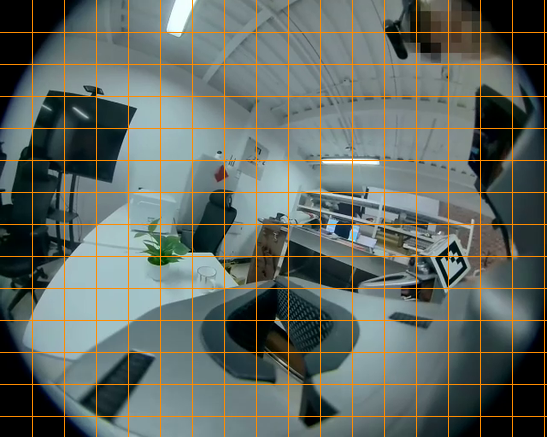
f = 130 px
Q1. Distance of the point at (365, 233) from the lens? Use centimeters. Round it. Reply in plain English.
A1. From where the picture was taken, the point at (365, 233) is about 326 cm away.

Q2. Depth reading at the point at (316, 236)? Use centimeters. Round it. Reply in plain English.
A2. Looking through the camera, the point at (316, 236) is about 59 cm away.

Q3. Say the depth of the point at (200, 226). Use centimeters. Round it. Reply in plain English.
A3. The depth of the point at (200, 226) is 120 cm.

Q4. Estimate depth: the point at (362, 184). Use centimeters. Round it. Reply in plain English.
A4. The z-distance from the camera to the point at (362, 184) is 288 cm.

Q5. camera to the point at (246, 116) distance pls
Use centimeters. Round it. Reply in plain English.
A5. The distance from the camera to the point at (246, 116) is 184 cm.

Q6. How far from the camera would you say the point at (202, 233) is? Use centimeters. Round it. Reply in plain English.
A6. The point at (202, 233) has a depth from the camera of 113 cm.

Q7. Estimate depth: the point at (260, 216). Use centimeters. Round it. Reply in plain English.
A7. Relative to the camera, the point at (260, 216) sits at a depth of 237 cm.

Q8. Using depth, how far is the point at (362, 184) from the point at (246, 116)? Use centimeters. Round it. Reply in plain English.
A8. In the real scene, the point at (362, 184) and the point at (246, 116) are separated by 305 cm, point to point.

